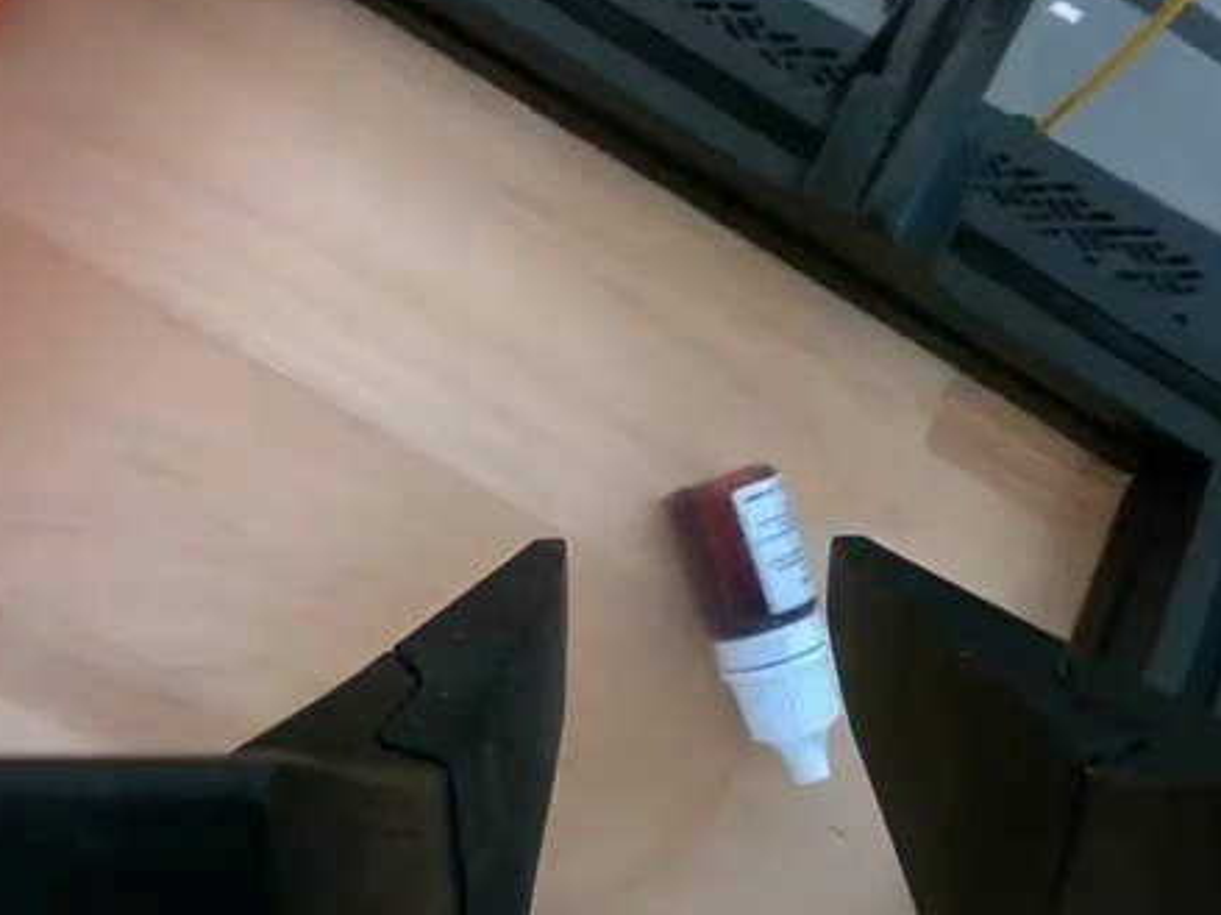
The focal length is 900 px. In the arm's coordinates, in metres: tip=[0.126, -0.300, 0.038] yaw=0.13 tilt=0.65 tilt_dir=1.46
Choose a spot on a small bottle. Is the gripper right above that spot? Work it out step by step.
Small bottle: at (744, 543)
Spot straight below the gripper: (633, 594)
Offset right in the image: about 0.015 m
Offset up in the image: about 0.007 m
Image right, in the arm's axes = (cos(yaw), sin(yaw)) = (cos(0.13), sin(0.13)) = (0.992, 0.130)
Image up, in the arm's axes = (-sin(yaw), cos(yaw)) = (-0.130, 0.992)
Move = offset right * image right + offset up * image up = 0.015 * (0.992, 0.130) + 0.007 * (-0.130, 0.992) = (0.014, 0.009) m
Target = tip + move = (0.126, -0.300) + (0.014, 0.009) = (0.140, -0.291) m
Distance to move = sqrt(0.014^2 + 0.009^2) = 0.017 m
Lined up (within 0.02 m)? 0.017 < 0.02, so yes
